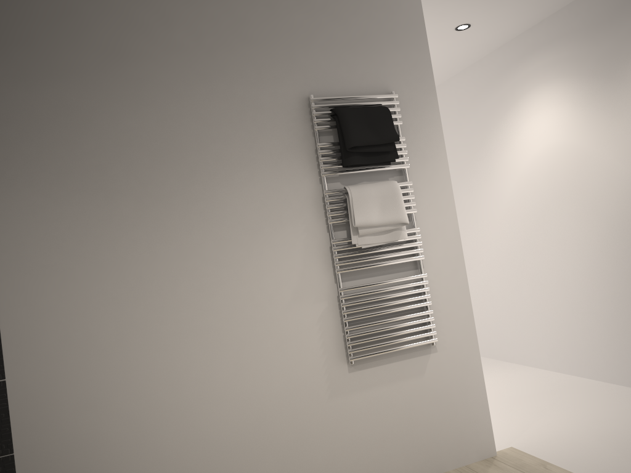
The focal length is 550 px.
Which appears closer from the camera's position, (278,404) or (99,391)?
(99,391)

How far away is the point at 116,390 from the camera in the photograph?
222cm

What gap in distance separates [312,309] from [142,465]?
0.95 meters

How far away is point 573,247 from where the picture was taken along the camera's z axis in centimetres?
382

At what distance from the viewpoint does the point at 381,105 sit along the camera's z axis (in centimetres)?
273

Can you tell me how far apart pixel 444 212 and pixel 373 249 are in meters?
0.47

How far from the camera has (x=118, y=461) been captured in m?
2.19

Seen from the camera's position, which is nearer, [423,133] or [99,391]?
[99,391]

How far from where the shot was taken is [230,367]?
238 centimetres

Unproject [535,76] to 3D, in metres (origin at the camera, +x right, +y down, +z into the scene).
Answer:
(1.60, -1.03, 3.96)

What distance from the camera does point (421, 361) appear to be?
2.69m

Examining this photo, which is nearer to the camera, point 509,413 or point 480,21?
point 509,413

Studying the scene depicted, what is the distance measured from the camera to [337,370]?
2.54 metres

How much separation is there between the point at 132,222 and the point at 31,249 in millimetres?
396

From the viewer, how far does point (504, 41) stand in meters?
4.16

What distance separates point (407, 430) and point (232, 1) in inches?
86.6

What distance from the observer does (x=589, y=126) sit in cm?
357

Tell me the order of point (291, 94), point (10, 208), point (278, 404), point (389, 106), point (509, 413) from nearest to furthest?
point (10, 208)
point (278, 404)
point (291, 94)
point (389, 106)
point (509, 413)

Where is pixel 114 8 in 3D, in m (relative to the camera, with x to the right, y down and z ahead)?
(-0.88, -0.92, 2.38)

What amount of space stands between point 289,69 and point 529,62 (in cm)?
222

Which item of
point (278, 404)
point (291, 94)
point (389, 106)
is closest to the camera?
point (278, 404)

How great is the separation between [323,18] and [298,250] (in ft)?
3.81

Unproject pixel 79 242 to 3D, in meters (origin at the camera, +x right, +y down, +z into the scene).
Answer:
(-0.96, 0.10, 2.23)
